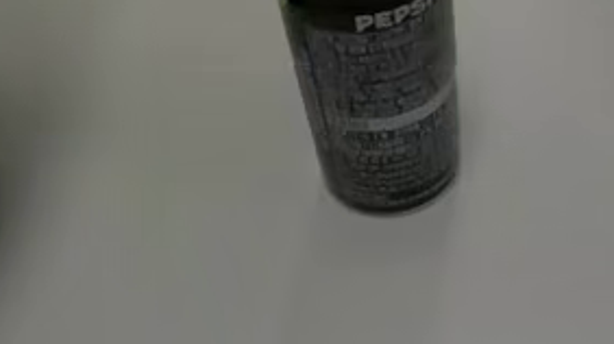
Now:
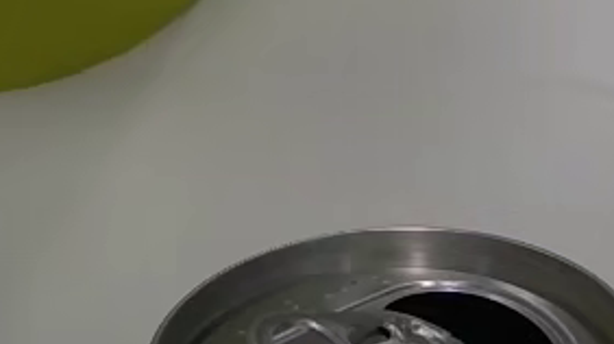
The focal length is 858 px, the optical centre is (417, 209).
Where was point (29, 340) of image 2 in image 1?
[126, 38]
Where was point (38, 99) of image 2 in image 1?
out of view
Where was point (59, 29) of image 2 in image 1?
out of view
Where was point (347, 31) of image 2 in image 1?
out of view
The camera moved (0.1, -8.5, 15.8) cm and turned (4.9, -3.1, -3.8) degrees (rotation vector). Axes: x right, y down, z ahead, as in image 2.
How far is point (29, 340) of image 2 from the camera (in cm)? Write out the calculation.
Same point in image 1: (126, 38)
Lens distortion: small
Corrected for the turn = (126, 38) rotated by (-4.9, 3.1, 3.8) degrees = (190, 99)
Parallax in y = 99 - 340 = -241 px
Pixels from centre = 99 - 209 = -110 px
Depth = (focal length * move down - pixels from centre * move ahead) / parallax = (858 * (-8.5) - (-110) * 15.8) / (-241) = (-7293 - (-1738)) / (-241) = -5555 / (-241) = 23.0 cm
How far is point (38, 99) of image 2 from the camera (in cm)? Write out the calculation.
Same point in image 1: out of view, so can't triangulate
Depth by eye ≈ 29.3 cm
